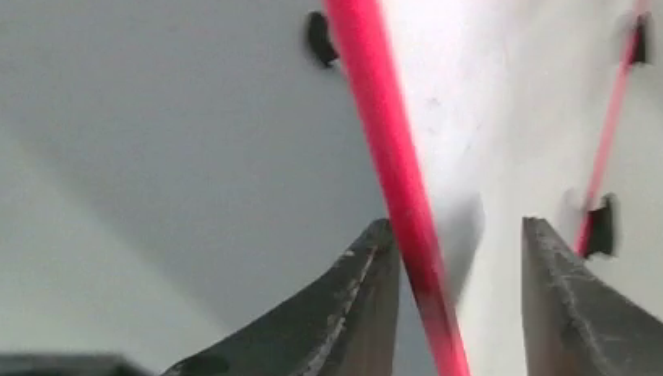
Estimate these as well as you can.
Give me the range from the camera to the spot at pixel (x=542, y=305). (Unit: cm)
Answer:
10.3 centimetres
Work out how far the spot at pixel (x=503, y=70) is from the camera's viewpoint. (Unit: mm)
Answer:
160 millimetres
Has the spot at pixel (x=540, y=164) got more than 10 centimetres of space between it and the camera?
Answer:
yes
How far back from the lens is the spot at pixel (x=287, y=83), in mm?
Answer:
300 millimetres
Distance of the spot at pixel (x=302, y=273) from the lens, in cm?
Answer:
26.5 centimetres
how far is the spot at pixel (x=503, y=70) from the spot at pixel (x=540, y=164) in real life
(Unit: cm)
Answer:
6.0 centimetres
